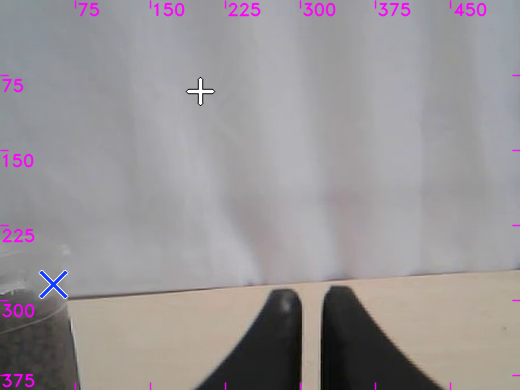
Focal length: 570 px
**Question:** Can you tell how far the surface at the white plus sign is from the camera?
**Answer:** 65.4cm

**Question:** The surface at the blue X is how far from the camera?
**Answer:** 42.3cm

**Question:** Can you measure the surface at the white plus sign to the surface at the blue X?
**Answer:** 30.5cm

